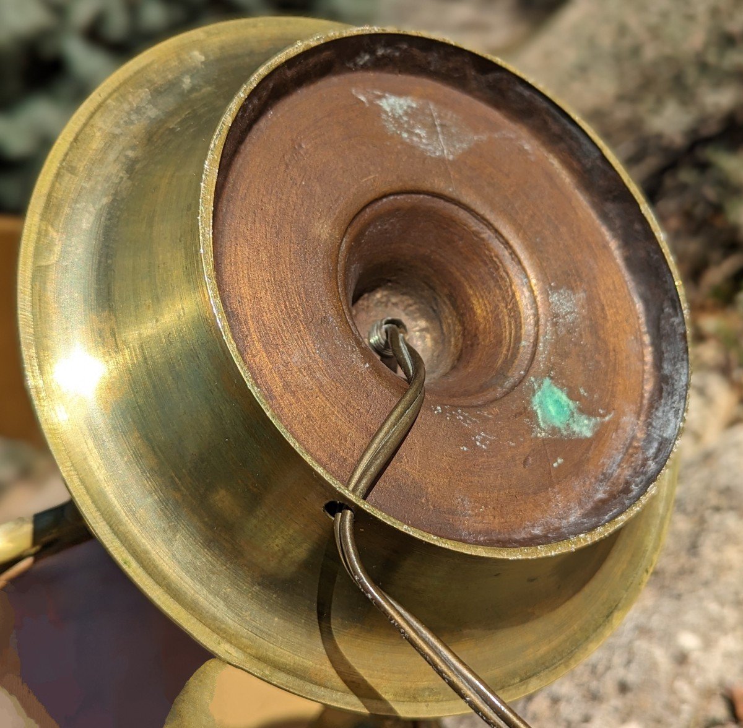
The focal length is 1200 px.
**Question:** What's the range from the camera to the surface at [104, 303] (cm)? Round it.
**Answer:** 22 cm

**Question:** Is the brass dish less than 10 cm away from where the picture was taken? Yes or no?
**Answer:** no

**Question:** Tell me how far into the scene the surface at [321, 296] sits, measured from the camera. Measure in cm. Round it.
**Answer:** 21 cm

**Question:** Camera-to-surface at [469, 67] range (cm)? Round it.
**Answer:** 24 cm

